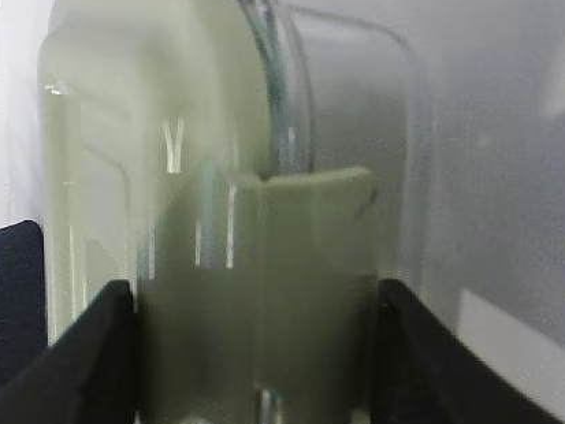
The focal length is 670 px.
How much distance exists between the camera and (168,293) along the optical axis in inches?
4.01

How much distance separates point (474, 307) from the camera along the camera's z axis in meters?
0.14

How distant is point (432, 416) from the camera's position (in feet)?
0.27

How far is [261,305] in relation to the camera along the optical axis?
0.312 ft

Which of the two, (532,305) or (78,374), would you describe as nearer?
(78,374)

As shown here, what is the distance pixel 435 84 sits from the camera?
0.14m

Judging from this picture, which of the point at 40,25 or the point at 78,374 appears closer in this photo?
the point at 78,374

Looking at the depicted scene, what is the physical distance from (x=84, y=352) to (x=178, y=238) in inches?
0.80

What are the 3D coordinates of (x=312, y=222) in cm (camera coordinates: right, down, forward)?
(0.4, 0.1, 9.5)

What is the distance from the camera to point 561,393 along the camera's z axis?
121mm

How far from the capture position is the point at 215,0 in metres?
0.10

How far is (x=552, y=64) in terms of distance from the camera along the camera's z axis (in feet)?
0.37

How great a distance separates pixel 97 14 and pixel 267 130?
1.86 inches

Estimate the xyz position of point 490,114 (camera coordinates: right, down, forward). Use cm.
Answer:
(3.8, -1.8, 12.5)

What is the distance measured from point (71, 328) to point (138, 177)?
25mm

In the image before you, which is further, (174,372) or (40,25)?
(40,25)

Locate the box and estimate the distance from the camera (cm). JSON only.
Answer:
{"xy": [203, 149], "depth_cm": 9.5}
